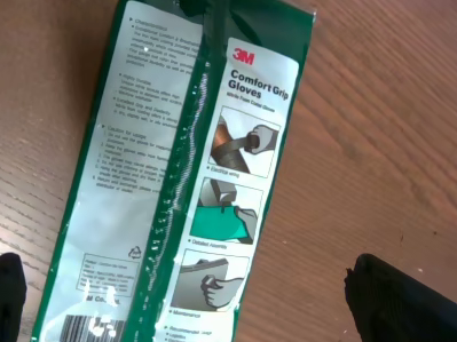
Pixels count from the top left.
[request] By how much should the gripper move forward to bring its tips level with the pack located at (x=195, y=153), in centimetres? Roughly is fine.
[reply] 14
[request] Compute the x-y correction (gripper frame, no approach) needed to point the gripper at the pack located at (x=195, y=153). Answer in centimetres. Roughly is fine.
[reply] 1 to the right, 4 down
